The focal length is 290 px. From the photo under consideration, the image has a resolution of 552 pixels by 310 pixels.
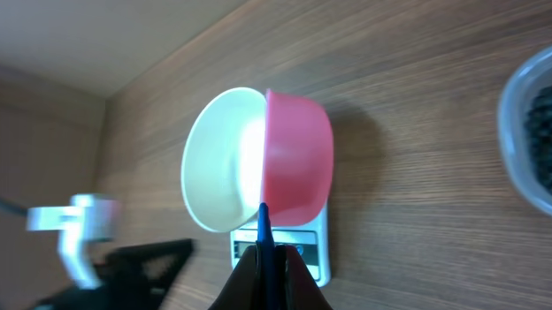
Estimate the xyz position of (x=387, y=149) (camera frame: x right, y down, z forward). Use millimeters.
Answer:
(121, -6, 312)

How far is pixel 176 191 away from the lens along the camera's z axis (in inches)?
22.55

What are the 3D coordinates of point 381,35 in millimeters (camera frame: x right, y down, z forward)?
(126, -142, 342)

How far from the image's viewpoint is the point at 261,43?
0.48 metres

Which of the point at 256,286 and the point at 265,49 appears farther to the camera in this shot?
the point at 265,49

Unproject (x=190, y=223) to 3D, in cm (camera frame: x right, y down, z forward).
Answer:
(-15.6, 12.6, 52.1)

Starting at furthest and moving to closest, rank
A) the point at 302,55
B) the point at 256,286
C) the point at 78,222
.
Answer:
the point at 302,55
the point at 78,222
the point at 256,286

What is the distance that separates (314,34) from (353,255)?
30.2 cm

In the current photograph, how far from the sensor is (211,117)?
0.38 m

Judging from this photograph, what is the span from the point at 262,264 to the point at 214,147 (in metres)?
0.33

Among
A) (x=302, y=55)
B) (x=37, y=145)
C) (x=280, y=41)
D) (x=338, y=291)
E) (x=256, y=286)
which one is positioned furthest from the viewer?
(x=37, y=145)

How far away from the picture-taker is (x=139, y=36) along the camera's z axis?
650 millimetres

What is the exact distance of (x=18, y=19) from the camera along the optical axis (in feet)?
1.97

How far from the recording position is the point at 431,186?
0.913 feet

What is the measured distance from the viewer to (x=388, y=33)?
1.103 ft

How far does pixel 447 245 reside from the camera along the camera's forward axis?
0.855ft

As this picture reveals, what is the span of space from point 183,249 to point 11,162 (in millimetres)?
779

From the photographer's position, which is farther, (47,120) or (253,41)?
(47,120)

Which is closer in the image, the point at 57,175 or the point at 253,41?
the point at 253,41

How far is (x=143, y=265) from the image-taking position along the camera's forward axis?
0.27 metres

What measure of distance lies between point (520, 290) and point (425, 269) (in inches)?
2.62

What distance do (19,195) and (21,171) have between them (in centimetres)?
6.6

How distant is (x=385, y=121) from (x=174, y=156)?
1.447 feet
